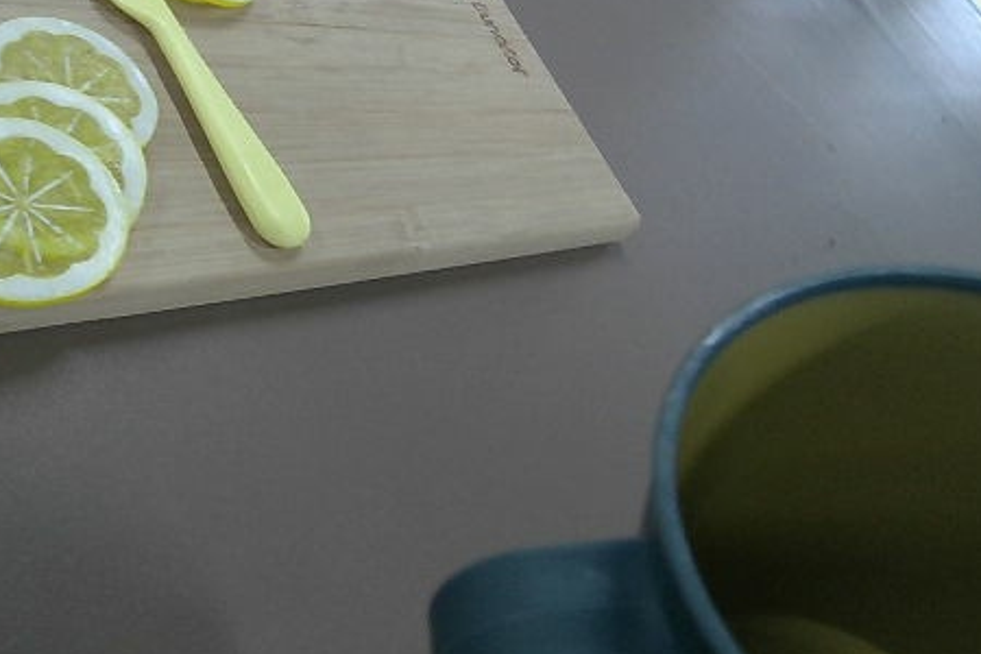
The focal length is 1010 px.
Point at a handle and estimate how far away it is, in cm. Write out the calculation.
Position in the image: (565, 620)
Edges: (432, 634), (666, 610)
Apparent size = √((666 - 432)² + (634 - 610)²) = 235 px
Real size ≈ 2.9 cm
Depth = focal length × real size / apparent size = 1010 × 2.9 / 235 = 12.5 cm
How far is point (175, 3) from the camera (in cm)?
37.2
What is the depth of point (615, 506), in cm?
36.5
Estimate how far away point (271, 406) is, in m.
0.309
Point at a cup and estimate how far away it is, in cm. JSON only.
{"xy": [860, 537], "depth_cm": 16.0}
